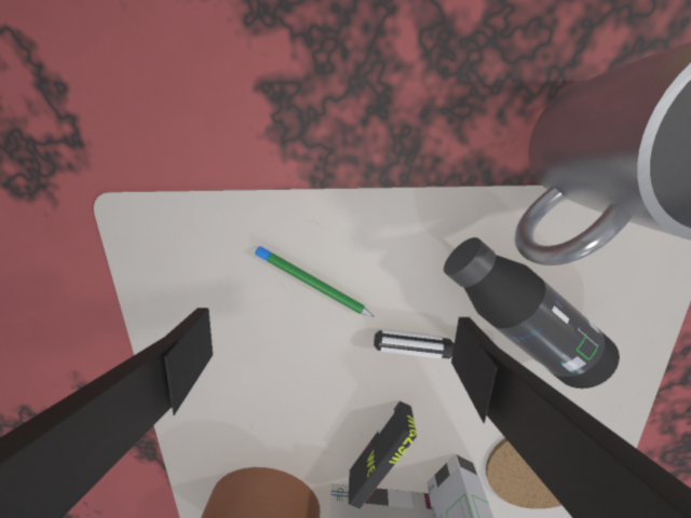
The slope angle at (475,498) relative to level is 90°.
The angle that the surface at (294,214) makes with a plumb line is 90°.
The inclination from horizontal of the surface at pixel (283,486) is 90°.
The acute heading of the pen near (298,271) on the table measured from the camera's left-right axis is 31°.
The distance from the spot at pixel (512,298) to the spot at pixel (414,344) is 76 mm.
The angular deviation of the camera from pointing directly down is 20°.
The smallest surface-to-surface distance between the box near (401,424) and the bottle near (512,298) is 99 mm.
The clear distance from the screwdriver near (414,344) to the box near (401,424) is 52 mm.
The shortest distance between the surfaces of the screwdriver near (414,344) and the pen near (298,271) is 11 mm.
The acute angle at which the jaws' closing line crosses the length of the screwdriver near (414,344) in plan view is 3°.
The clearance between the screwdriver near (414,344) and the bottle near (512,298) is 15 mm.
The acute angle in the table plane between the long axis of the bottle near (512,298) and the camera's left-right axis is 39°.
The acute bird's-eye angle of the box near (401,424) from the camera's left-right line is 63°.
